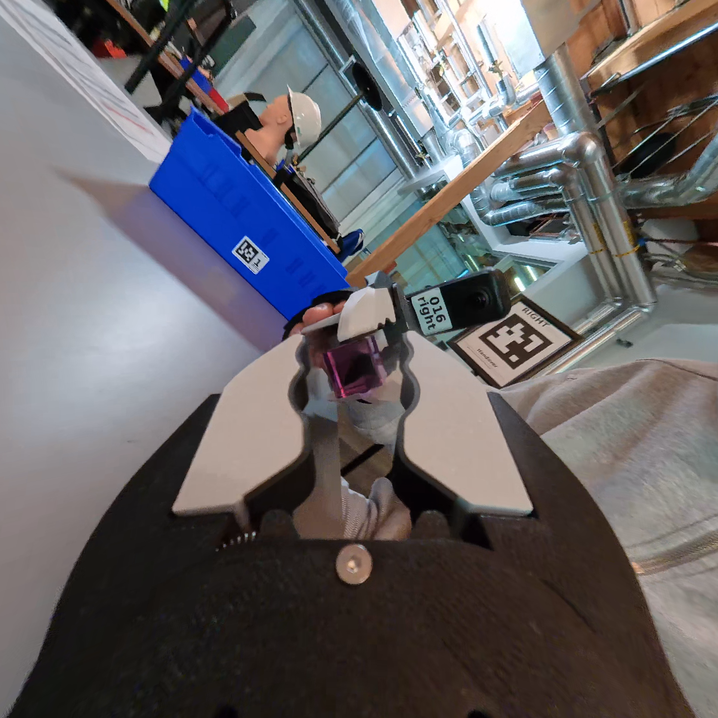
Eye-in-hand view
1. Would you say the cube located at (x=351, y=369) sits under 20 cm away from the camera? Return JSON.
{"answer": true}
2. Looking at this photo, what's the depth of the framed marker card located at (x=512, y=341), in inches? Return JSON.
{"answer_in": 37.0}
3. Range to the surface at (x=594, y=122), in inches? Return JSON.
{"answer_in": 88.7}
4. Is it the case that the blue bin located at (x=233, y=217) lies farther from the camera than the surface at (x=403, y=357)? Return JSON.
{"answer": true}
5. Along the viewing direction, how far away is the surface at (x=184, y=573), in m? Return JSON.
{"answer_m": 0.049}
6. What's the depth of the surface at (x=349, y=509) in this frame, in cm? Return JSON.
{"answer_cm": 37.5}
